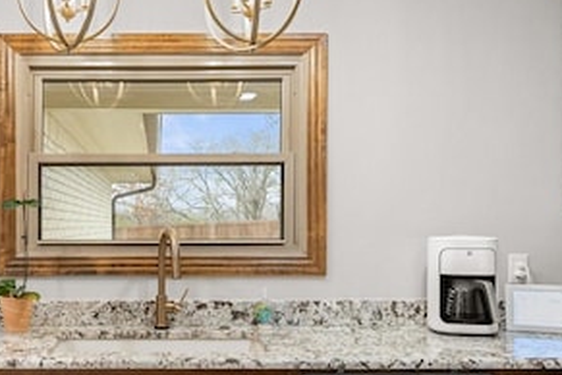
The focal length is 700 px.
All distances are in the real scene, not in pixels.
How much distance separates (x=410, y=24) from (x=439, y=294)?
1081 millimetres

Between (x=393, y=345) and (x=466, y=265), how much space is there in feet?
1.44

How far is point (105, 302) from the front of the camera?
2661mm

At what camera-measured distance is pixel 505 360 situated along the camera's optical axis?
2160 mm

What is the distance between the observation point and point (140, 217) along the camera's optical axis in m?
2.75

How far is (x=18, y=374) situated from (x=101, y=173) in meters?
0.97

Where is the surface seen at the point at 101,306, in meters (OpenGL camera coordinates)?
(-0.71, -0.47, -2.65)

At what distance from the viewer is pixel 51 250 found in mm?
2667

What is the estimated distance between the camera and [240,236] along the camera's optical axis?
2.78 meters

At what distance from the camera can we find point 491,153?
2.89 m

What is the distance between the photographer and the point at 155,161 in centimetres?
274

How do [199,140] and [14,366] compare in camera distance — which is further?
[199,140]

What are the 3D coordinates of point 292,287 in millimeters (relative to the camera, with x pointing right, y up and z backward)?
(41, -396, -2762)

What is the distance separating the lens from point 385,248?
2.82 meters

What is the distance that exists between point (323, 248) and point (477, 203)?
645mm

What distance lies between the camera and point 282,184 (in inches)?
111

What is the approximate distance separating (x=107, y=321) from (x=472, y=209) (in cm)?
151

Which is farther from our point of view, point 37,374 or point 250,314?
point 250,314

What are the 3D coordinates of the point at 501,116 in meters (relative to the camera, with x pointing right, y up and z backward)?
(0.86, 0.27, -2.91)

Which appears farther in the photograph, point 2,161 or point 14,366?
point 2,161

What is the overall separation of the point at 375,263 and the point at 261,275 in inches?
17.9
